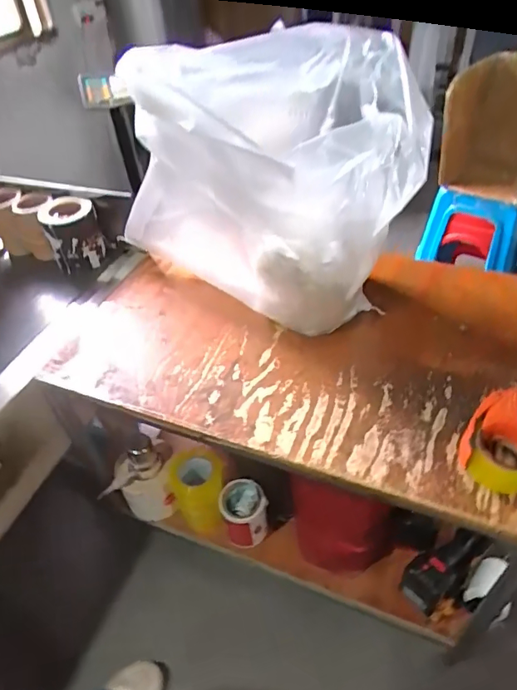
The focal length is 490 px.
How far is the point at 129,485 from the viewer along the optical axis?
3.893 ft

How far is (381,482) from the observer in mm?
743

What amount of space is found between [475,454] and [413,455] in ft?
0.29

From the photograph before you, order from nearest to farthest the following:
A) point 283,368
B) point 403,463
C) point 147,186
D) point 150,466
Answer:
point 403,463
point 283,368
point 147,186
point 150,466

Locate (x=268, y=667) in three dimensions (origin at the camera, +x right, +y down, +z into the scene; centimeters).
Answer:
(2.1, 70.4, 106.9)

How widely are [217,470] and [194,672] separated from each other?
445 mm

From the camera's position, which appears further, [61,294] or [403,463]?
[61,294]

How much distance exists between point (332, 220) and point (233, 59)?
1.327ft

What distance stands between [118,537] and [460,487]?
3.021 ft

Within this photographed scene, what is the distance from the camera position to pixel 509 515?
0.69m

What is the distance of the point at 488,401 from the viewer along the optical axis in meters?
0.76

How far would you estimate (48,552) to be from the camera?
1.27 metres

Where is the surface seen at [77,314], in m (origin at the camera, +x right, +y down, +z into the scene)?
(-0.442, -0.074, 1.201)

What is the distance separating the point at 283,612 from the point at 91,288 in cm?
90.1

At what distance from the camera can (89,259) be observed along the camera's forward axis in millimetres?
1204

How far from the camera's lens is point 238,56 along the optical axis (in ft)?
3.07

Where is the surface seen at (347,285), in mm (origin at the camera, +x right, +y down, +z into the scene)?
(157, -106, 872)

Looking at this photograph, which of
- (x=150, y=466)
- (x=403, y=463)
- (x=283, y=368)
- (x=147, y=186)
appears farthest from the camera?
(x=150, y=466)

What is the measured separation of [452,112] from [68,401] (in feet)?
4.45

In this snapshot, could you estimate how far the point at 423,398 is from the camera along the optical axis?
85.0cm

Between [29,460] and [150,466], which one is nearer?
[29,460]

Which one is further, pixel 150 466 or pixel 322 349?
pixel 150 466

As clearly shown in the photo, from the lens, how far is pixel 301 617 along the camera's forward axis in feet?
3.65
